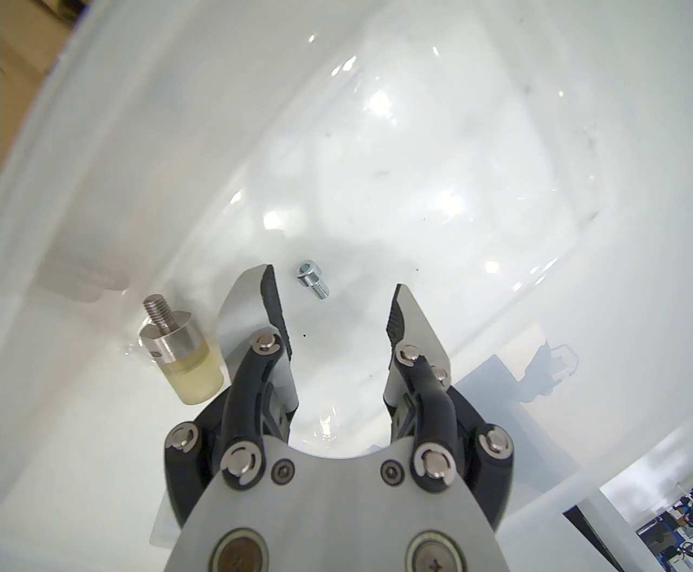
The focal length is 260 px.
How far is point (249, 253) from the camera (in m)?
0.129
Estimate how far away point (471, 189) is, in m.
0.134
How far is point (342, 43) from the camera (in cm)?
9.8
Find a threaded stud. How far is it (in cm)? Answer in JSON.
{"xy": [179, 352], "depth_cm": 12.4}
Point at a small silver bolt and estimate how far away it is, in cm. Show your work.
Pixel: (313, 280)
Opposite edges: (300, 265), (328, 294)
Size in pixels = sqrt((328 - 300)^2 + (294 - 265)^2) = 40 px
Physical size: about 2.3 cm
Distance = focal length * physical size / size in pixels = 260 * 2.3 / 40 = 14.9 cm
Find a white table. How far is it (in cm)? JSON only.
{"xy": [432, 163], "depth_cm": 12.5}
